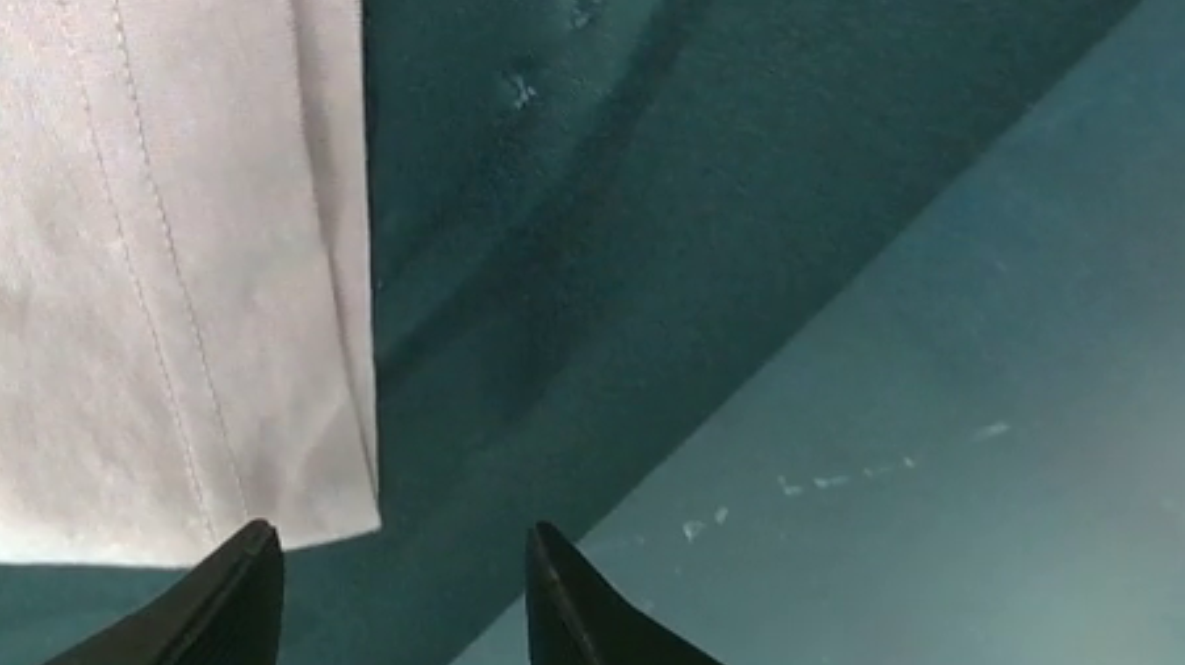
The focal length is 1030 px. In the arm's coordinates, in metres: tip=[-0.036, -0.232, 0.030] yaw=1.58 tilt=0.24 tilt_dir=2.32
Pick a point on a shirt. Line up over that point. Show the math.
Shirt: at (329, 458)
Where the gripper would land: (380, 464)
Offset right in the image ≈ -0.008 m
Offset up in the image ≈ 0.002 m
Image right, in the arm's axes = (cos(yaw), sin(yaw)) = (cos(1.58), sin(1.58)) = (-0.009, 1.000)
Image up, in the arm's axes = (-sin(yaw), cos(yaw)) = (-1.000, -0.009)
Move = offset right × image right + offset up × image up = -0.008 × (-0.009, 1.000) + 0.002 × (-1.000, -0.009) = (-0.002, -0.008) m
Goal = tip + move = (-0.036, -0.232) + (-0.002, -0.008) = (-0.038, -0.240) m
Distance to move = √((-0.002)² + (-0.008)²) = 0.008 m
Lined up to begin with (within 0.02 m)? 0.008 < 0.02, so yes
